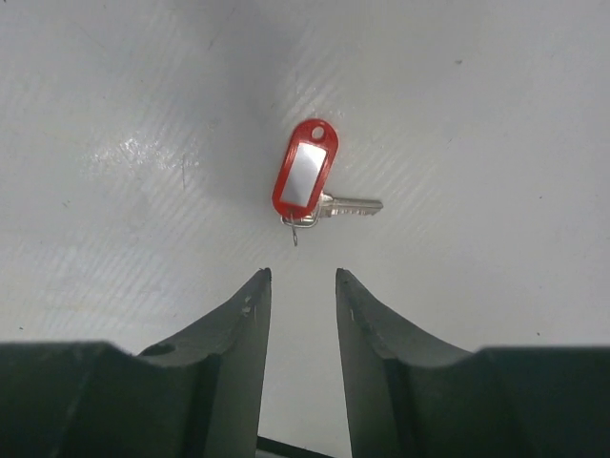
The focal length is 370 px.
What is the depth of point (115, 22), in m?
0.135
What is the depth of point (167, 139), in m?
0.158
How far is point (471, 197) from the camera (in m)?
0.203
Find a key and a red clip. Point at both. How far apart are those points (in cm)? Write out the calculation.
Key: pixel (334, 205), depth ≈ 18.9 cm
Red clip: pixel (315, 142), depth ≈ 17.0 cm
Difference across the image ≈ 2.9 cm
Depth difference = 18.9 - 17.0 = 1.9 cm
Straight-line distance = sqrt(difference across the image^2 + depth difference^2) = sqrt(2.9^2 + 1.9^2) = 3.5 cm
